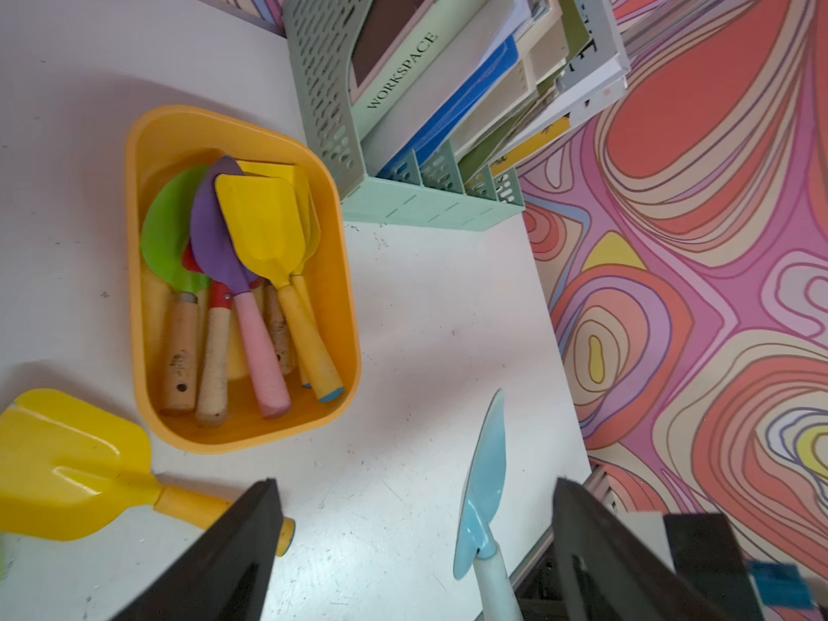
- If the camera had to face the purple shovel located at [213, 251] squarely, which way would it rotate, right or left?
= left
- A person faces the camera. To push the yellow shovel located at [55, 471] toward the purple shovel located at [213, 251], which way should they slide it, their left or right?
= left
- To push the yellow shovel located at [55, 471] off the farther of the photo's left and right edges, which side of it do I poke, left or right?
= left
- Want the shallow yellow-orange plastic storage box located at [179, 136] closer to the image centre? Push it from which side, right or left?
= left
- For the shallow yellow-orange plastic storage box located at [179, 136] to come late in a sideways sweep across the picture, which side should the sweep start on, right or left?
= right
